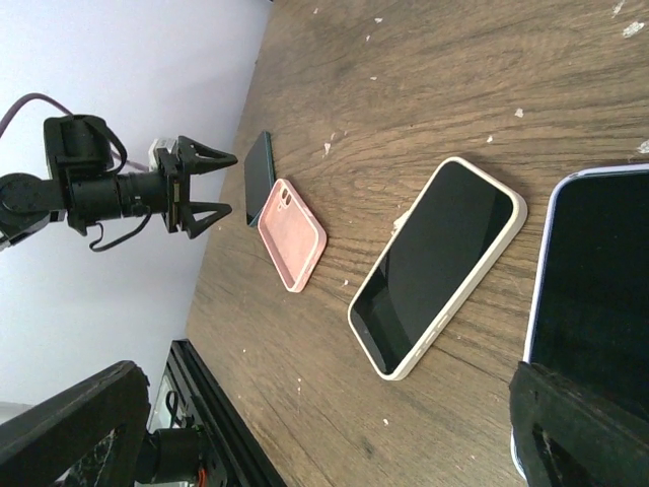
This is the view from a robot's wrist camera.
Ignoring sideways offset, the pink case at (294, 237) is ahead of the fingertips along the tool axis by 33.5 cm.
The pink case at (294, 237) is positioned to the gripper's left.
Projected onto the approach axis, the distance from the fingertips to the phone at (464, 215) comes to 16.1 cm.
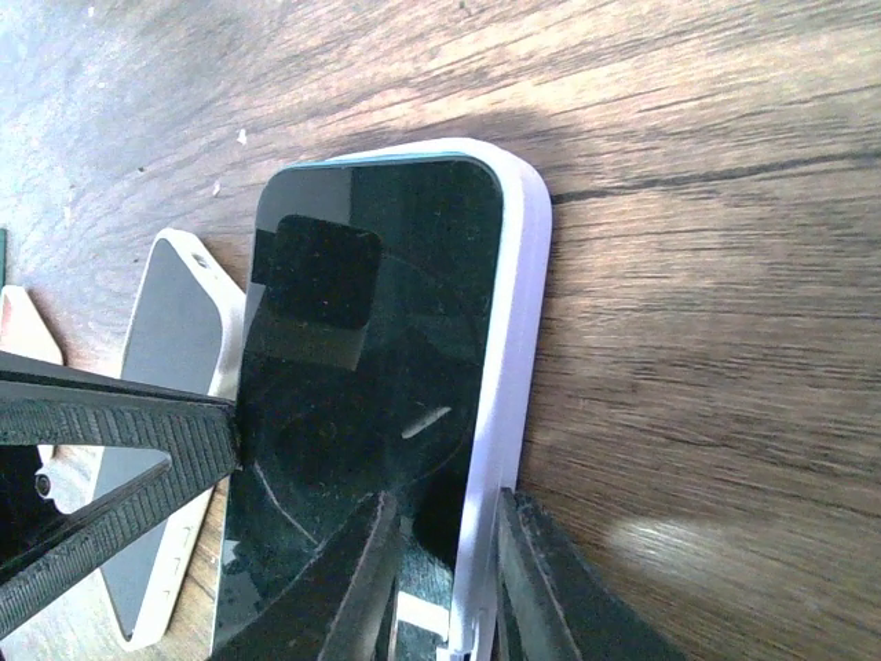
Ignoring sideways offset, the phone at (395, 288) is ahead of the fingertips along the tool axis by 2.5 cm.
